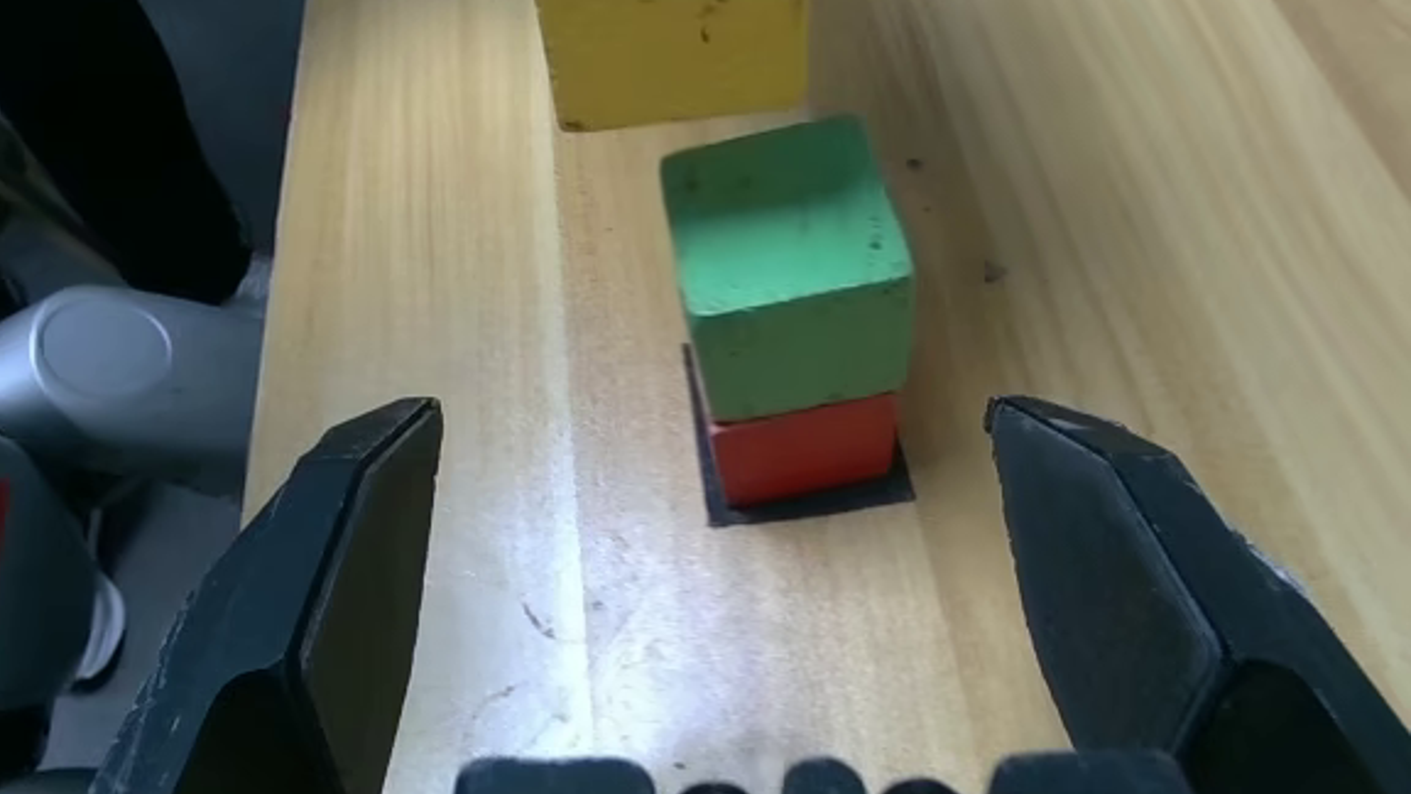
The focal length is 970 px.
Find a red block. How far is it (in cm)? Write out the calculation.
Pixel: (807, 447)
Endpoints: (717, 467), (898, 436)
Apparent size = √((898 − 717)² + (467 − 436)²) = 184 px
True size ≈ 4.0 cm
Distance = focal length × true size ÷ apparent size = 970 × 4.0 ÷ 184 = 21.1 cm
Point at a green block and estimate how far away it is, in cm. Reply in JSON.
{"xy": [787, 265], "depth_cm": 17.3}
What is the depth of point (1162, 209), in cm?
24.8
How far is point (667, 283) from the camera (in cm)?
26.6
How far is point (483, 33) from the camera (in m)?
0.336
